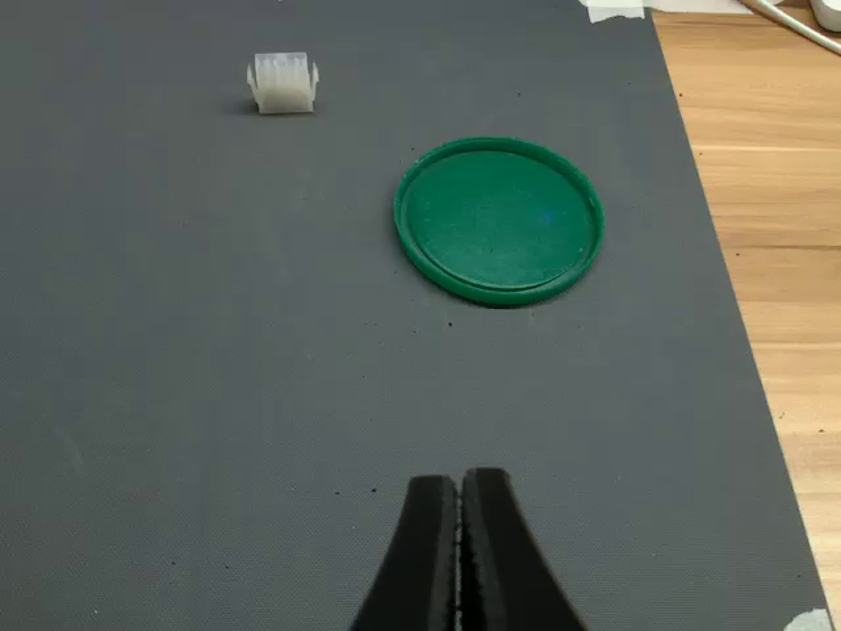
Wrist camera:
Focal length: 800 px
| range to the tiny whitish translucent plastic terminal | 35.2 cm. |
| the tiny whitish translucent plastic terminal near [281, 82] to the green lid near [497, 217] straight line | 11.4 cm. |
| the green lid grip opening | 8.4 cm. |
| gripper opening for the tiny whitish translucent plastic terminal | 3.0 cm. |
